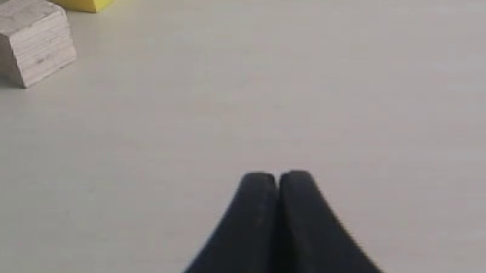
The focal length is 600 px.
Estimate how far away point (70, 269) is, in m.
0.33
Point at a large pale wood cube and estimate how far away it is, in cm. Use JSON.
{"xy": [23, 33], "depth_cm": 45.5}
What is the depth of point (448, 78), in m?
0.45
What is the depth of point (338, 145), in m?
0.40
